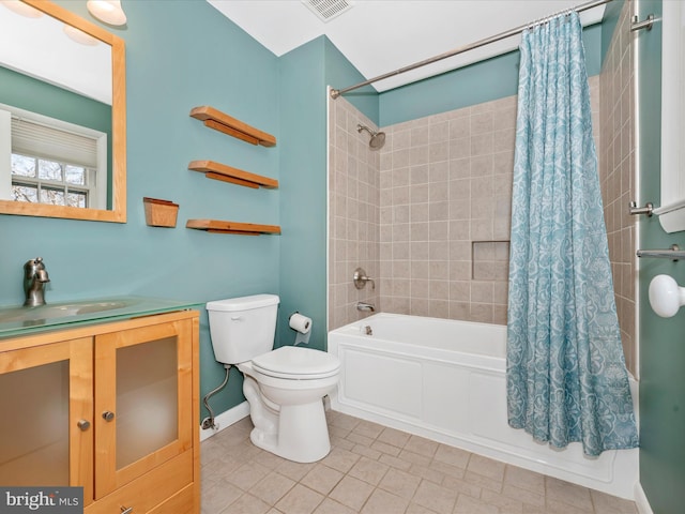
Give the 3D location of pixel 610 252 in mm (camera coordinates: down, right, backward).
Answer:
(-27, 1527, -1810)

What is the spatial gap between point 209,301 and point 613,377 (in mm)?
2044

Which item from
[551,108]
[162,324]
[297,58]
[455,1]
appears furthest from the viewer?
[297,58]

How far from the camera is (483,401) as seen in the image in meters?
1.71

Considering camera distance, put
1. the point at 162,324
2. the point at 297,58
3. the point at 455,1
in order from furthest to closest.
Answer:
the point at 297,58
the point at 455,1
the point at 162,324

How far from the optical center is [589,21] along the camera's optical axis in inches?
81.5

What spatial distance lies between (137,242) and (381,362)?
5.01 feet

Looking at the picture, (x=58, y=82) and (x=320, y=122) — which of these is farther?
(x=320, y=122)

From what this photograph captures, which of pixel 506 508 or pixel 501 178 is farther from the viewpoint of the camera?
pixel 501 178

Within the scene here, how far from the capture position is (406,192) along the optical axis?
2.82 m

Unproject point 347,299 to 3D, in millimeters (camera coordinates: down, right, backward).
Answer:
(322, 37, -2422)

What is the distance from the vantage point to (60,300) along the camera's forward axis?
4.20ft

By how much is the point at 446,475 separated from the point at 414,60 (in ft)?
9.19

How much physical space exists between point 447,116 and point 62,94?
8.03ft

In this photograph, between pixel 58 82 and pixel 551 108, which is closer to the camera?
pixel 58 82

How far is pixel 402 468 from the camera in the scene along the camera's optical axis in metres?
1.60

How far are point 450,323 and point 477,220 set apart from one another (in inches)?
33.3

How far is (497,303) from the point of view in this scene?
95.0 inches

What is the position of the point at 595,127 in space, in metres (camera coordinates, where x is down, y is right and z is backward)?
(-0.86, 1.69, -2.12)

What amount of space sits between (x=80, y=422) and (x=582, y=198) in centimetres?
207

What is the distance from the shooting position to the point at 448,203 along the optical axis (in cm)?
261

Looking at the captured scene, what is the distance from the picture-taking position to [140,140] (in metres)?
1.55

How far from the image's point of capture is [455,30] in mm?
2188
